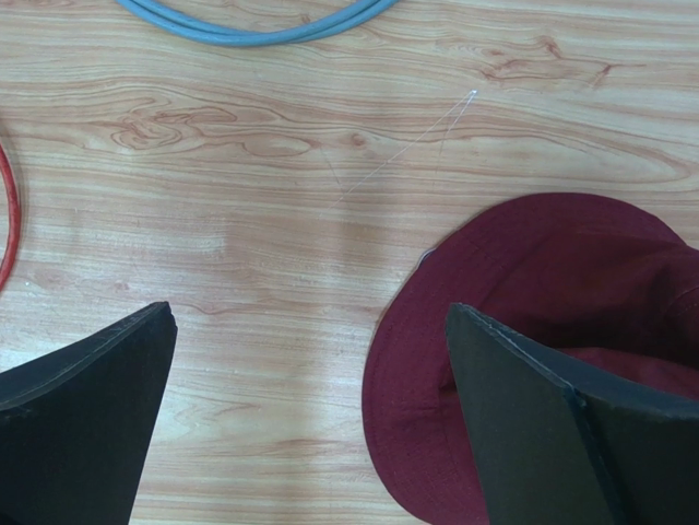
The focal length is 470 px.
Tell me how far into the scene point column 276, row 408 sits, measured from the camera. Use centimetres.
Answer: 31 cm
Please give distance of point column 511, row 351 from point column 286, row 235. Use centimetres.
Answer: 22 cm
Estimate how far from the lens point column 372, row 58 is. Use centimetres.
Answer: 31 cm
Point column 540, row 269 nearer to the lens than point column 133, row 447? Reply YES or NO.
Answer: NO
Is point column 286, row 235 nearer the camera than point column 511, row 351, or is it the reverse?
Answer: Point column 511, row 351
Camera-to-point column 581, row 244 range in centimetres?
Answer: 31 cm
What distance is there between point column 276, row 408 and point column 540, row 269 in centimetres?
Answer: 19 cm
